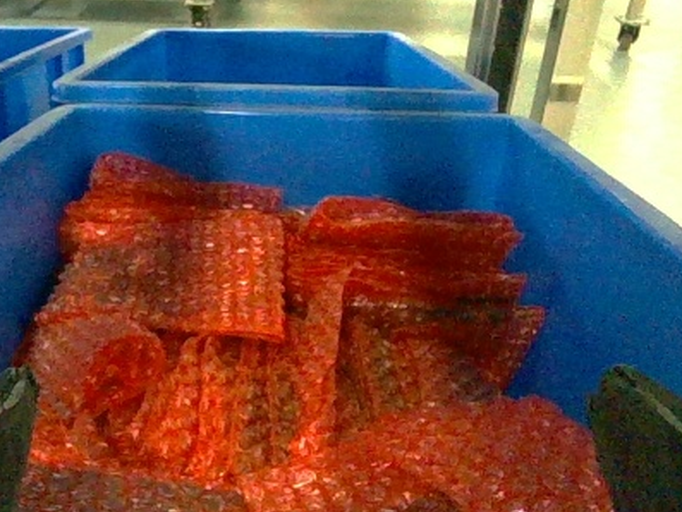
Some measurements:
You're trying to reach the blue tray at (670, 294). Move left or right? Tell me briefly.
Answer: Right, I think.
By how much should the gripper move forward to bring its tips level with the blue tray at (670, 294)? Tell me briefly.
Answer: 16cm more.
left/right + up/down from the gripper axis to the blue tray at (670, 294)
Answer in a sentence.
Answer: Go 17cm to the right and 10cm down.
